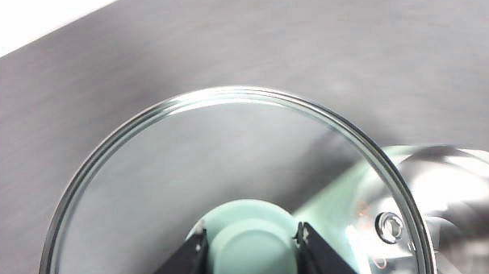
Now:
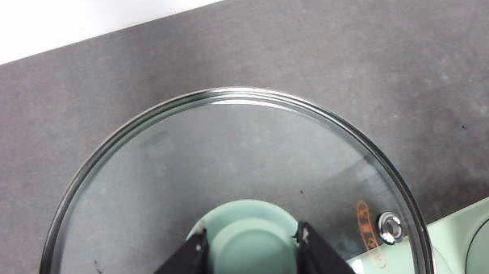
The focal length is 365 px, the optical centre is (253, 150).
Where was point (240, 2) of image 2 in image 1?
[85, 24]
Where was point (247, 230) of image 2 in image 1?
moved
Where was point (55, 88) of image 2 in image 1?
out of view
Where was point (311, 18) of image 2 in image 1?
[162, 28]
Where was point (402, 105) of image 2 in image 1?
hidden
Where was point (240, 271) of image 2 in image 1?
moved
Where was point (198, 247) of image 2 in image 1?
on the gripper
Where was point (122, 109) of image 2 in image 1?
out of view
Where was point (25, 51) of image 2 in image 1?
out of view
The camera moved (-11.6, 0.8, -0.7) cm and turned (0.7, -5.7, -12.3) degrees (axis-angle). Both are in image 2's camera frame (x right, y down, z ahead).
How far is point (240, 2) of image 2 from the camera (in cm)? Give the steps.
Match in image 1: (85, 24)
Lens distortion: small
Without the rotation = (85, 24) rotated by (-0.7, 5.7, 12.3) degrees = (156, 6)
Shift in x = 156 - 240 = -84 px
Pixels from centre = 156 - 253 = -97 px
Depth = (focal length * move right - pixels from centre * move ahead) / shift = (365 * (-11.6) - (-97) * (-0.7)) / (-84) = (-4234 - 67.9) / (-84) = -4301.9 / (-84) = 51.2 cm
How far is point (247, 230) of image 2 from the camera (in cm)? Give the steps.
Match in image 1: it moved, so can't triangulate
Depth ≈ 10.9 cm
